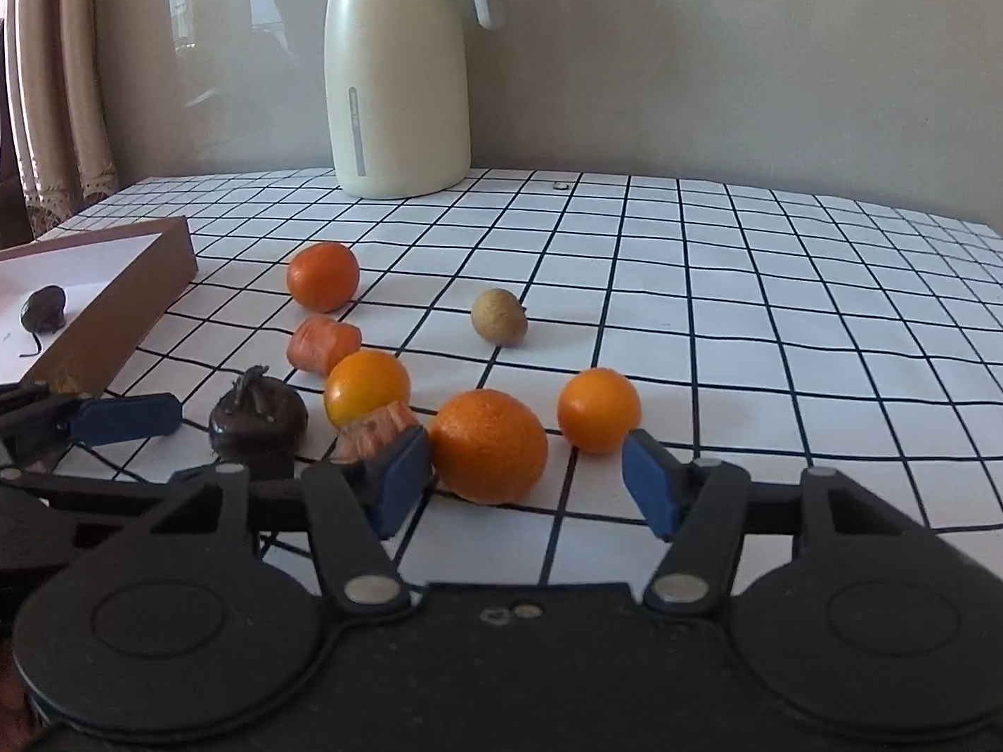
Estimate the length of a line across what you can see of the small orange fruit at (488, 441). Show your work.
Real span ~ 3.8 cm
Opposite edges: (483, 389), (495, 503)
Apparent span = sqrt((495 - 483)**2 + (503 - 389)**2) = 115 px
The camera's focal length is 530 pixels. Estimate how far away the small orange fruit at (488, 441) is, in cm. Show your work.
Distance = focal length * real span / apparent span = 530 * 3.8 / 115 = 17.5 cm
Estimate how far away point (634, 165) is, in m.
0.522
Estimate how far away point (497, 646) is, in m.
0.048
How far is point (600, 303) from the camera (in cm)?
29.6
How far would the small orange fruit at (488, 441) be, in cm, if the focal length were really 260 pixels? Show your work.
Distance = focal length * real span / apparent span = 260 * 3.8 / 115 = 8.6 cm
